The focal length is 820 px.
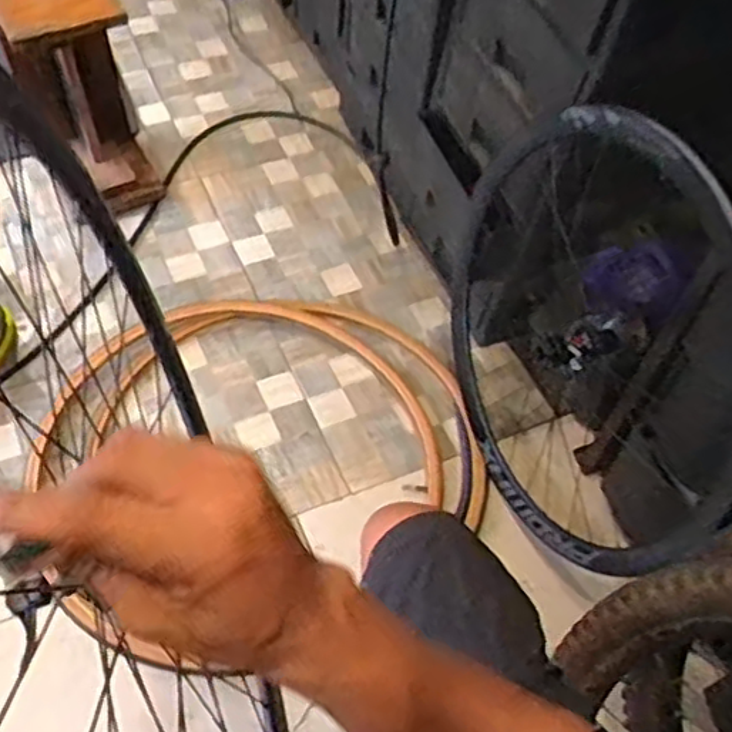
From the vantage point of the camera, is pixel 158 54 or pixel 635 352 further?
pixel 158 54

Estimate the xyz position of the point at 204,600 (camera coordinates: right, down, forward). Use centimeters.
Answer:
(-6.1, 8.8, 30.5)

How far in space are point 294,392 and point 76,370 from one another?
0.376 metres

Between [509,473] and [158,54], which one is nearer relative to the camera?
[509,473]

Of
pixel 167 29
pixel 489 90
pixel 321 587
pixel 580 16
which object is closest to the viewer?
pixel 321 587

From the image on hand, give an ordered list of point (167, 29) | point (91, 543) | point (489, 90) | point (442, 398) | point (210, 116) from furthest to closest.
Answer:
point (167, 29) > point (210, 116) > point (442, 398) > point (489, 90) > point (91, 543)

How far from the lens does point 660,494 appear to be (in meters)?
1.210

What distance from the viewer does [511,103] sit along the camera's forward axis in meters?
1.222

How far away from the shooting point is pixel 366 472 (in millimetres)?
1333

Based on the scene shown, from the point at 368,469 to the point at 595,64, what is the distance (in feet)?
2.253

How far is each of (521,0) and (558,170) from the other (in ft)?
0.823

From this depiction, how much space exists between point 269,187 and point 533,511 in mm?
894

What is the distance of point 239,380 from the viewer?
1.392m

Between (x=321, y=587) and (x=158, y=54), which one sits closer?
(x=321, y=587)

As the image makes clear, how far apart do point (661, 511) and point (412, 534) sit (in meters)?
0.626

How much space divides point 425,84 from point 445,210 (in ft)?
0.704

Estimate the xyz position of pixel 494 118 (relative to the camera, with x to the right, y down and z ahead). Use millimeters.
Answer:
(202, -386, 1292)

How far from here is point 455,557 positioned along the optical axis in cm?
74.6

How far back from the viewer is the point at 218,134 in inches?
71.46

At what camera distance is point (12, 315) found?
1.421m

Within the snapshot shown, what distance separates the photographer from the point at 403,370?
4.752 ft

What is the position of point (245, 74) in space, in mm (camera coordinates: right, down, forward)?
(-284, -688, 1957)

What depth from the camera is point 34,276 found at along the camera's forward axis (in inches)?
54.97
